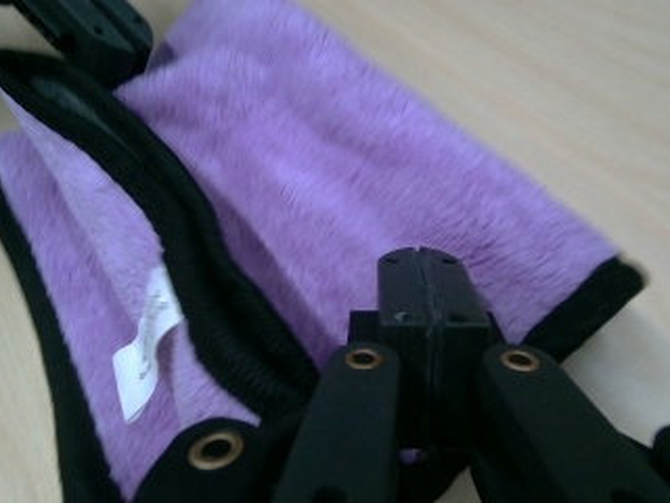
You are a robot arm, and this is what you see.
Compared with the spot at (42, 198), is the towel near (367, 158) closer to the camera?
Yes.
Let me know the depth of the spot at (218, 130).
17.5 centimeters.
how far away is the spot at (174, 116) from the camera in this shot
17.7 centimeters.
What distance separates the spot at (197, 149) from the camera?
17.3 centimeters.
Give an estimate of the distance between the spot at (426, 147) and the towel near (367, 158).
1.9 centimeters.
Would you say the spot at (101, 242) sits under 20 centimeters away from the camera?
Yes.
